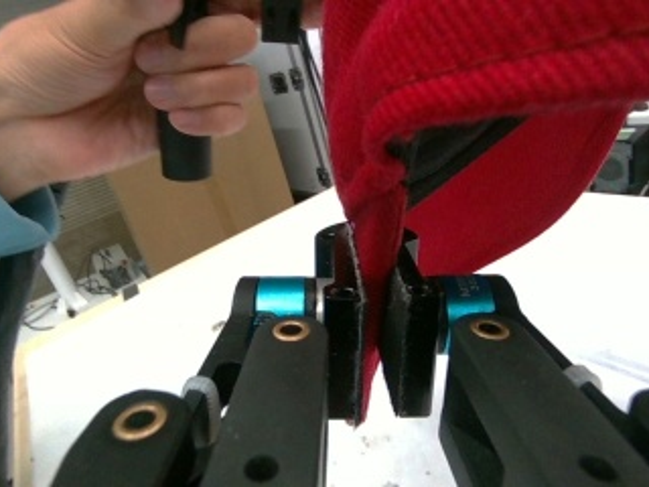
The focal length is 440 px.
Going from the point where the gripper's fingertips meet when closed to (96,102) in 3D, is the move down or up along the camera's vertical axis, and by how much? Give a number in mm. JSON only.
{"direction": "up", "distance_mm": 73}

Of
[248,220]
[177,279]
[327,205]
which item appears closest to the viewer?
[177,279]

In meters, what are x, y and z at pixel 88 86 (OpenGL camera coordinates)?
(-0.103, 0.068, -0.188)

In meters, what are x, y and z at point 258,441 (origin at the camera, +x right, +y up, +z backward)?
(-0.008, -0.023, -0.051)

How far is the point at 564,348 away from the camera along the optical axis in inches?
10.68

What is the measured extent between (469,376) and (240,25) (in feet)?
0.584

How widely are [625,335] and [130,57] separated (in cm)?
30.7

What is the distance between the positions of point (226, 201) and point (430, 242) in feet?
6.325

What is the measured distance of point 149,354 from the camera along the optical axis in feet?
1.333

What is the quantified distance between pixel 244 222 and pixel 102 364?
170.0 centimetres

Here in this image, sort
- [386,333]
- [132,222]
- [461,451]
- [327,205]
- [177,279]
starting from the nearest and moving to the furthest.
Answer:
1. [461,451]
2. [386,333]
3. [177,279]
4. [327,205]
5. [132,222]

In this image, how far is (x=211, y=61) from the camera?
196 mm

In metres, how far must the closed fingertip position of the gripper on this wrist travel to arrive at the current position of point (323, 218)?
0.500

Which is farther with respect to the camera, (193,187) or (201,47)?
(193,187)

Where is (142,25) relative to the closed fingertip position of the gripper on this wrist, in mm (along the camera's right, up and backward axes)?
(-79, 93, -61)

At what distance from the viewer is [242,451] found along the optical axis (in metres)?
0.050

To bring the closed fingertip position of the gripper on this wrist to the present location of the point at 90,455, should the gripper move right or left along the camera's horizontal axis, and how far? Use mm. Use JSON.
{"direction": "left", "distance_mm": 34}

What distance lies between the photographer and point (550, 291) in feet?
1.065

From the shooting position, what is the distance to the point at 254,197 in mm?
2105

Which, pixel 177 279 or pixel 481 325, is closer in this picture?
pixel 481 325

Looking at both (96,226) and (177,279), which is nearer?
(177,279)

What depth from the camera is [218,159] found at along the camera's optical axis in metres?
1.962

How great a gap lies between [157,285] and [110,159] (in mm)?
368

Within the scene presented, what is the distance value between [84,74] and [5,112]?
40mm

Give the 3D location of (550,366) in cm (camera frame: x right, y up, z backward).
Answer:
(3.2, -1.8, -6.3)

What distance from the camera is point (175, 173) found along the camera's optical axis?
227 mm

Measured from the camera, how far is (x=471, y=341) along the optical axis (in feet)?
0.228
